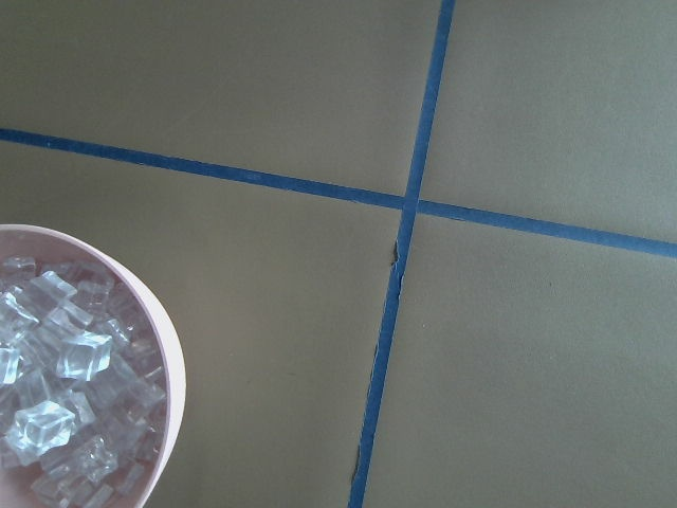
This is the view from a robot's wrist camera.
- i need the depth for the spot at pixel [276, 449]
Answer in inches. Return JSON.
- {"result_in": 14.1}
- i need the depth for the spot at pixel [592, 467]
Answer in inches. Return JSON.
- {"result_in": 13.5}
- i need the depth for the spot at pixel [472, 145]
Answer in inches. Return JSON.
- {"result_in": 14.4}
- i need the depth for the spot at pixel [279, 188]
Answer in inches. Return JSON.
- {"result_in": 14.7}
